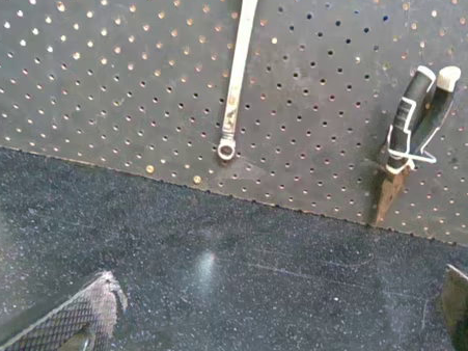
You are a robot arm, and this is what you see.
1. How much should the end effector move right or left, up or down, and forward or back to get to the wrench? No need to be exact. Spell it out.
Left: four centimetres, up: one centimetre, forward: twenty-four centimetres.
2. How far would my fingertips travel in a straight line to get to the pliers? No need to be exact. Spell it out.
Twenty-seven centimetres.
